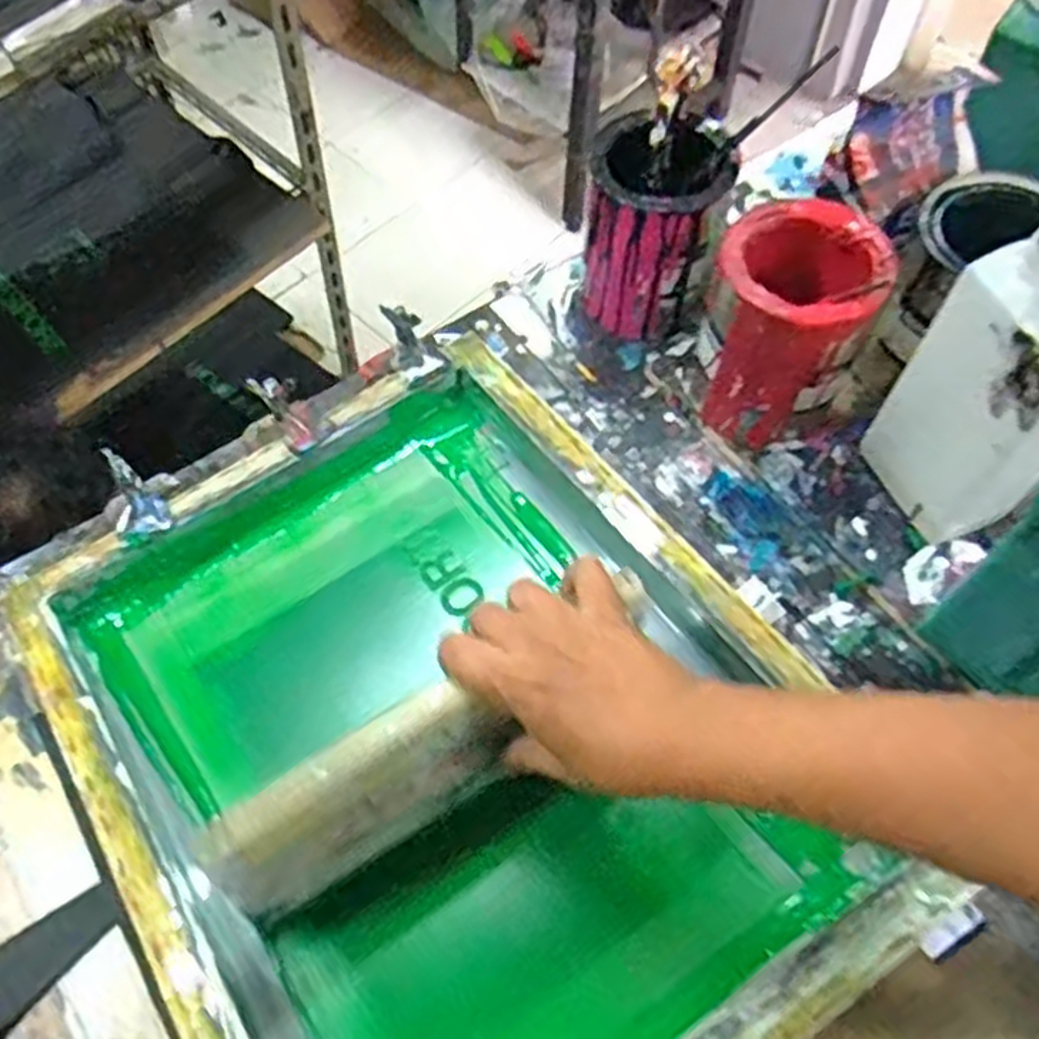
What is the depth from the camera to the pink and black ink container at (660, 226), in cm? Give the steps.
Edge pixels: (648, 110), (605, 335)
Actual span across the view ≈ 18.5 cm
Span in the image = √((648 − 605)² + (335 − 110)²) = 229 px
Focal length ≈ 920 px
Distance from the camera = focal length × actual span ÷ span in the image = 920 × 18.5 ÷ 229 = 74.3 cm
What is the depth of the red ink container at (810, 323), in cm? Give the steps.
Edge pixels: (846, 204), (713, 431)
Actual span across the view ≈ 19.2 cm
Span in the image = √((846 − 713)² + (431 − 204)²) = 263 px
Distance from the camera = focal length × actual span ÷ span in the image = 920 × 19.2 ÷ 263 = 67.2 cm
